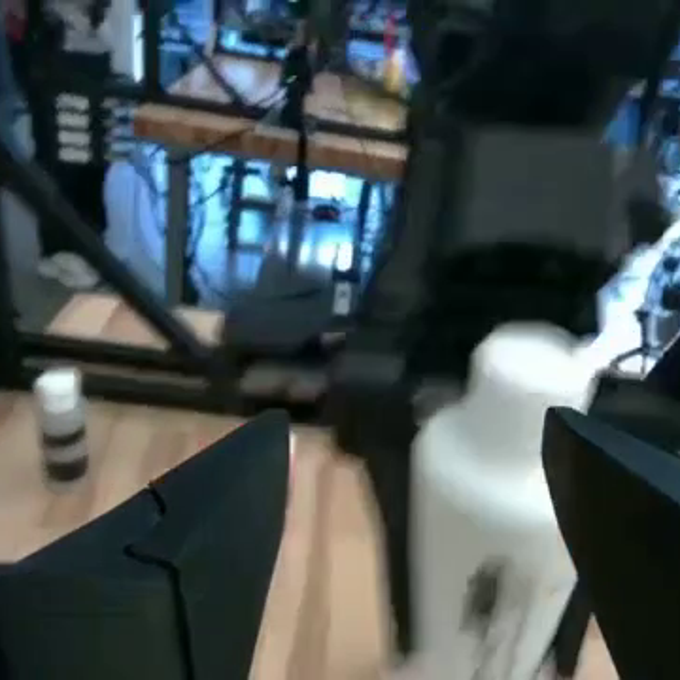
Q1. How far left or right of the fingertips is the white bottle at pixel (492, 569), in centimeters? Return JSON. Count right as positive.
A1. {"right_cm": 2.0}

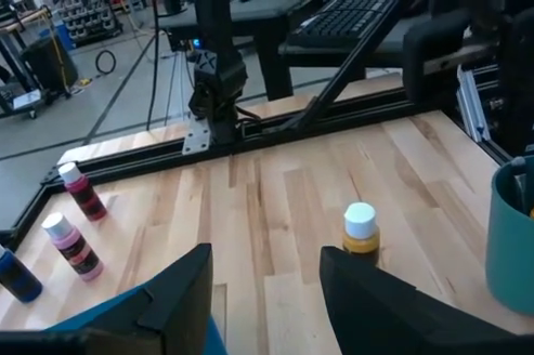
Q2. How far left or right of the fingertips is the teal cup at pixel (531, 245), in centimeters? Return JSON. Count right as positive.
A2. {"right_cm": 20.3}

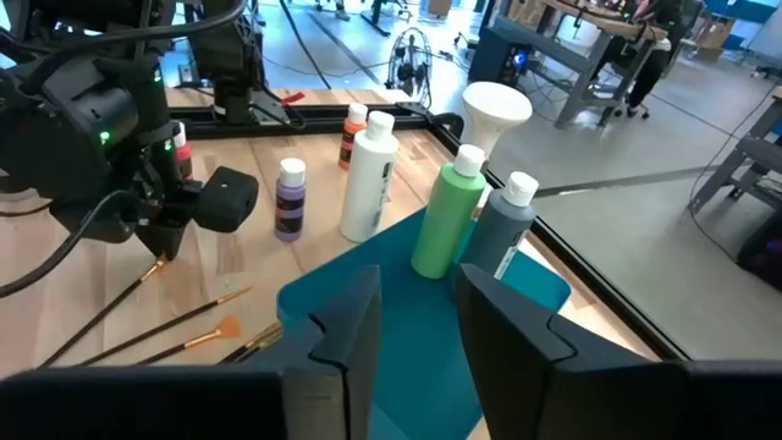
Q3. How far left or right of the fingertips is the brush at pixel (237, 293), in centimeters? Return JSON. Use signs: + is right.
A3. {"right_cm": -16.5}

